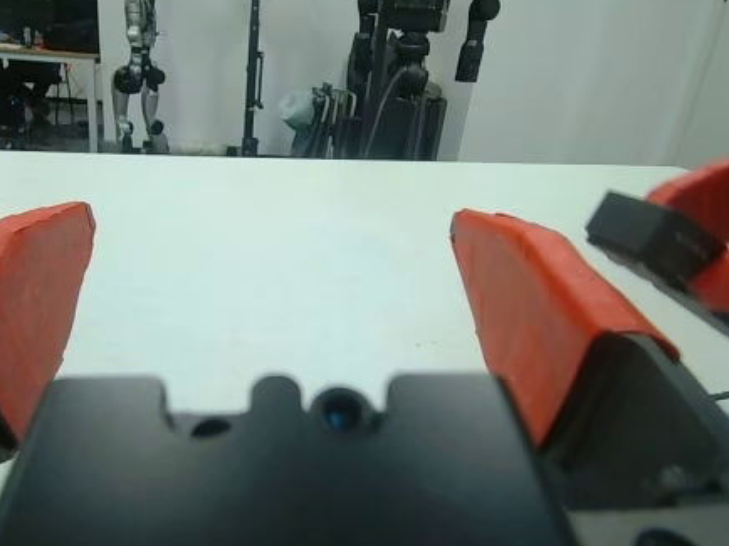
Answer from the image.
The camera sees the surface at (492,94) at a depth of 2640 millimetres.
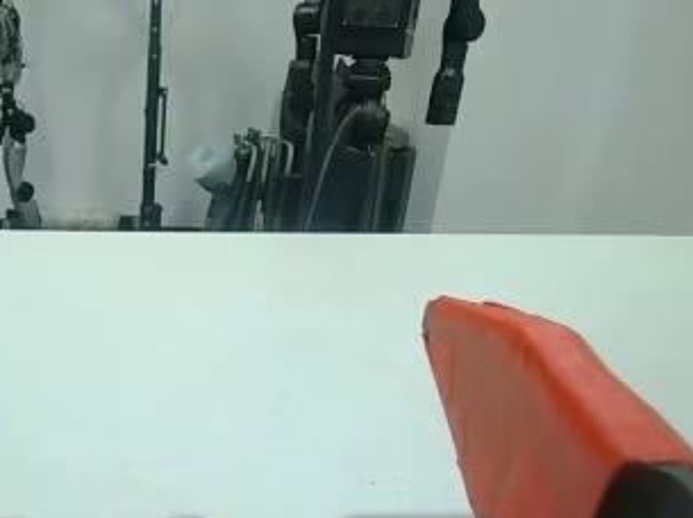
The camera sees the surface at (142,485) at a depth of 252 millimetres.
